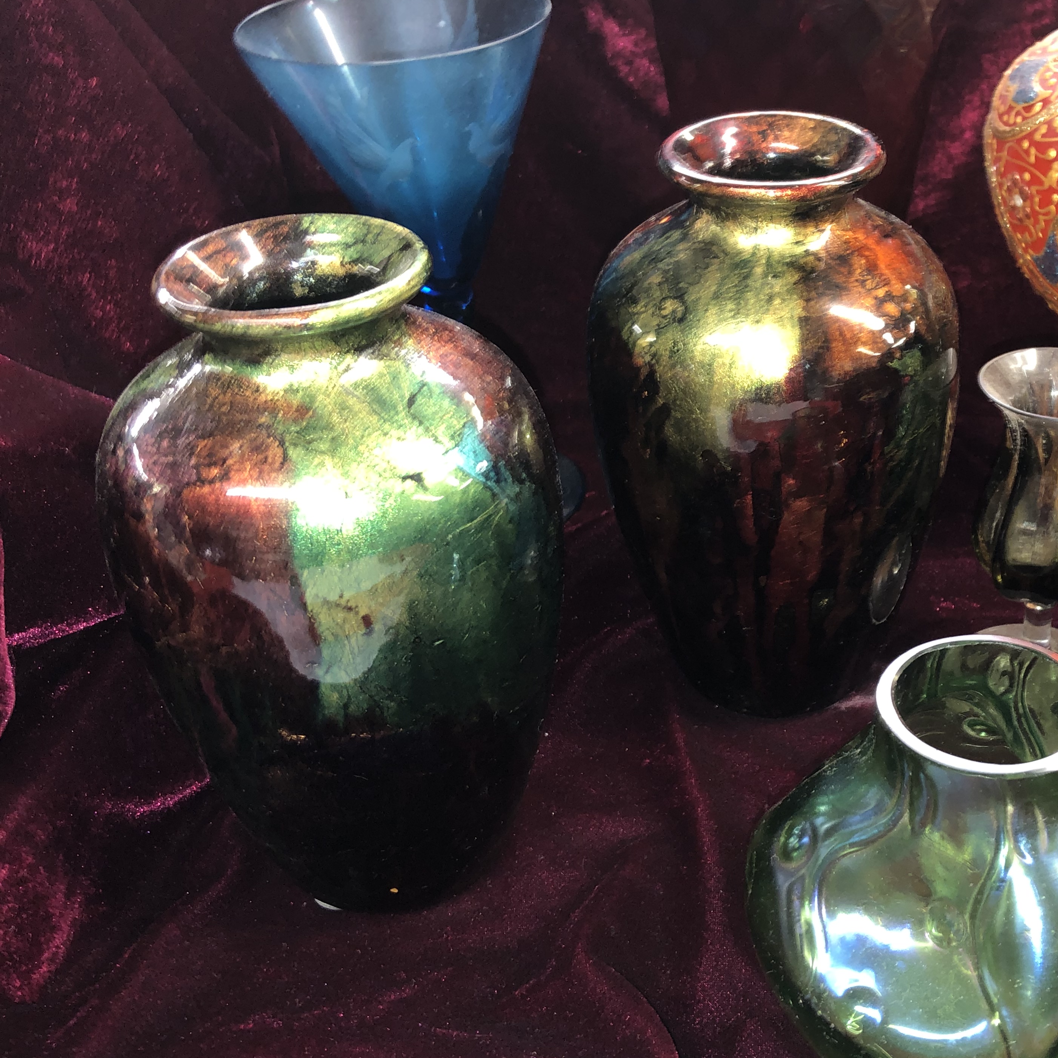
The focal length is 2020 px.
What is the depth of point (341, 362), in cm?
54.8
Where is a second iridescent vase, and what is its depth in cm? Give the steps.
Location: (770, 405)
Opposite edges: (770, 711), (775, 113)
Size in the image = √((775 - 770)² + (711 - 113)²) = 598 px
Real size ≈ 18.7 cm
Distance = focal length · real size / size in the image = 2020 · 18.7 / 598 = 63.2 cm
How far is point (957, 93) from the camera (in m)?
0.82
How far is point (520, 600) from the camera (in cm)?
57.8
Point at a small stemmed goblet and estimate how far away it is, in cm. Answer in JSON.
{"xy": [1055, 490], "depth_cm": 65.0}
